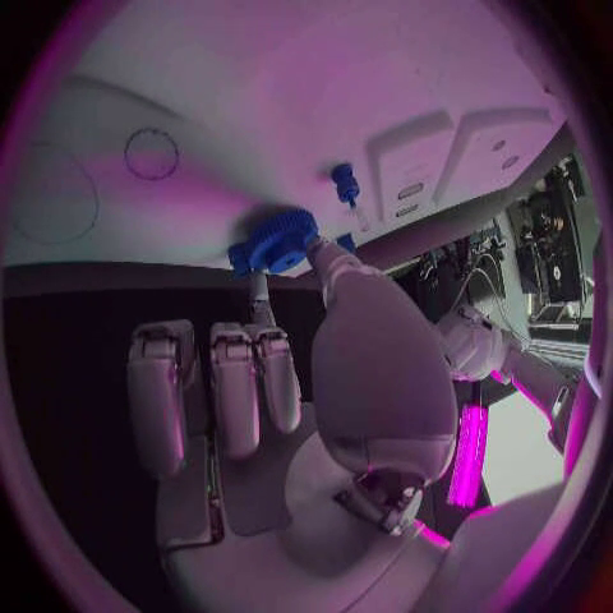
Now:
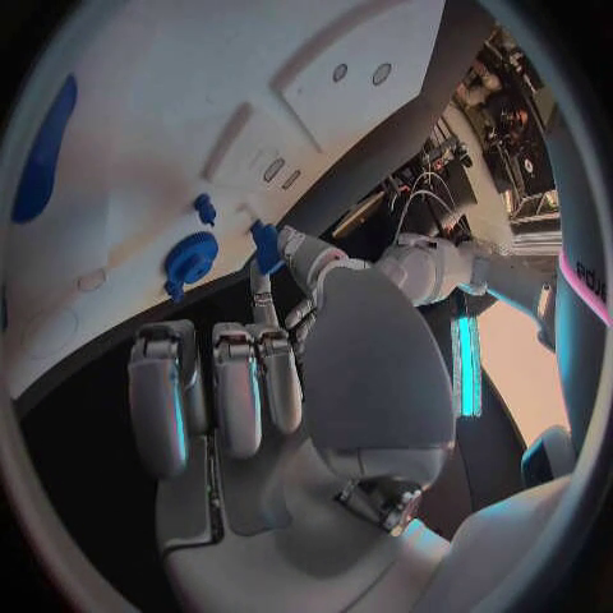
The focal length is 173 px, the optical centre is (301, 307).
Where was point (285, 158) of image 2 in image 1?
[423, 187]
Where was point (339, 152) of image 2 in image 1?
[442, 206]
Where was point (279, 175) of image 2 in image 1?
[407, 199]
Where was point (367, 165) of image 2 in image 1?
[444, 228]
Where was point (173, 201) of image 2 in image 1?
[329, 143]
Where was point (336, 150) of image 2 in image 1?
[443, 203]
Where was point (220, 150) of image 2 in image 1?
[405, 133]
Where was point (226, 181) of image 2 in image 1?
[383, 171]
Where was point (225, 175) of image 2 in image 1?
[389, 163]
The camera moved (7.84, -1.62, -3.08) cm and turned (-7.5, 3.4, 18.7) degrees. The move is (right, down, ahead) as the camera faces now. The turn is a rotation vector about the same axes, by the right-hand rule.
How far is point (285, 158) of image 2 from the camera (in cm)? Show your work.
In image 1: (423, 187)
Lens distortion: too large to triangulate
Estimated depth ≈ 13.6 cm
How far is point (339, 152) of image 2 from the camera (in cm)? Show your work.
In image 1: (442, 206)
Lens distortion: too large to triangulate
Estimated depth ≈ 18.8 cm
